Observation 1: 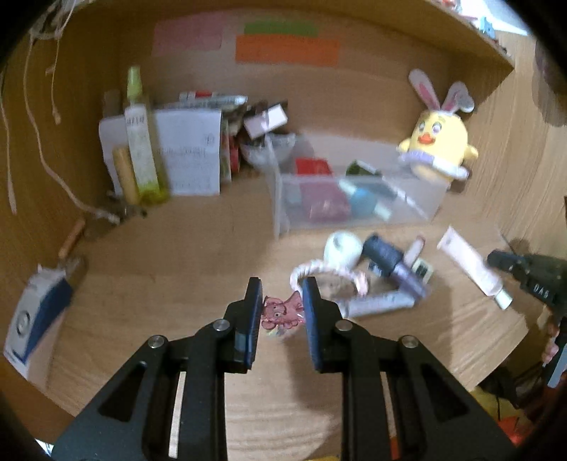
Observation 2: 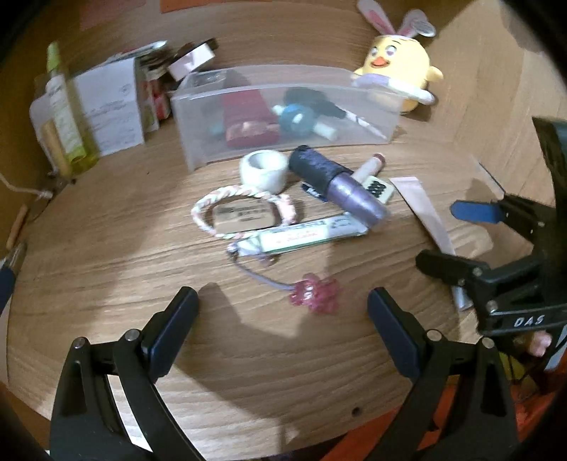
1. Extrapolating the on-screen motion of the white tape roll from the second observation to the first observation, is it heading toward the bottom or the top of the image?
The bottom.
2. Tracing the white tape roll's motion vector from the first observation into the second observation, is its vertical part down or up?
Up.
